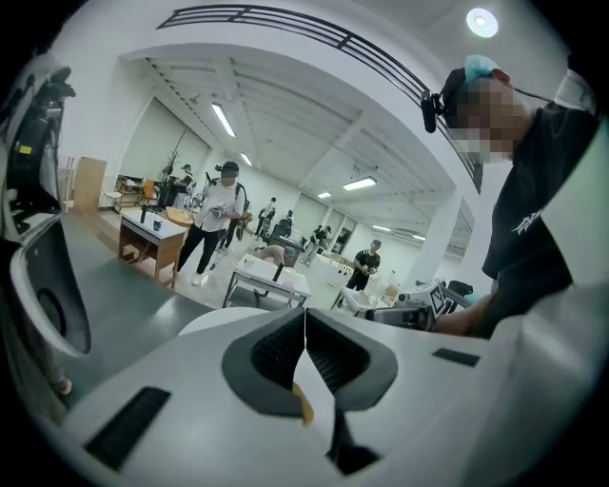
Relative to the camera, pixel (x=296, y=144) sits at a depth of 289 cm.
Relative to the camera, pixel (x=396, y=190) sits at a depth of 280 cm.
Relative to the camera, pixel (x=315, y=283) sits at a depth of 367 cm.
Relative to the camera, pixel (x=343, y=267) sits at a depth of 416 cm.
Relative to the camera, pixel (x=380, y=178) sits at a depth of 263 cm.
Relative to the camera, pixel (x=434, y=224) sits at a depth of 155 cm.
